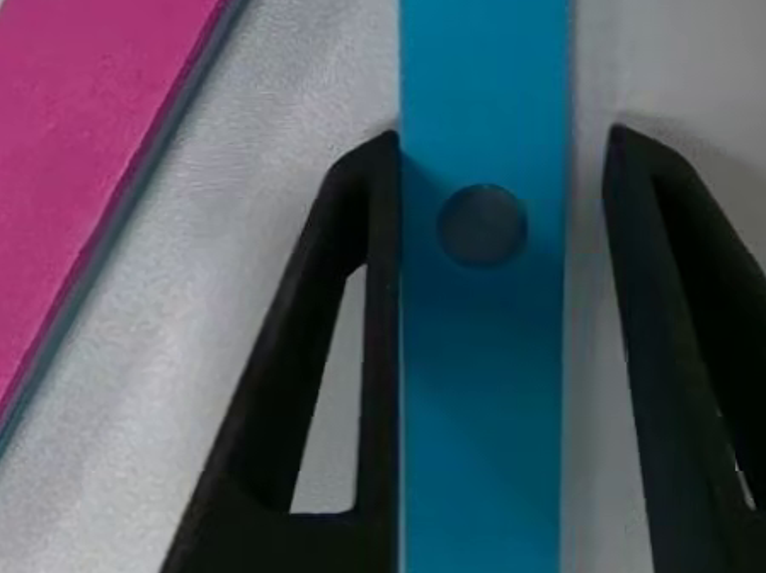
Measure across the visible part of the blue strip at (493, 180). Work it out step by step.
Actual size ≈ 1.8 cm
Endpoints: (404, 180), (569, 180)
Apparent size = 569 - 404 = 165 px
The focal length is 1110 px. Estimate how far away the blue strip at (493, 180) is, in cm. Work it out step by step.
Depth = focal length · actual size / apparent size = 1110 · 1.8 / 165 = 12.1 cm
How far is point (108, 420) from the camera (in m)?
0.131
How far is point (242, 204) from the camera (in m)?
0.127
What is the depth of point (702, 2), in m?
0.122
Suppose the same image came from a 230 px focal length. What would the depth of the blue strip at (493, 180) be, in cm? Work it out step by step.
Depth = focal length · actual size / apparent size = 230 · 1.8 / 165 = 2.5 cm
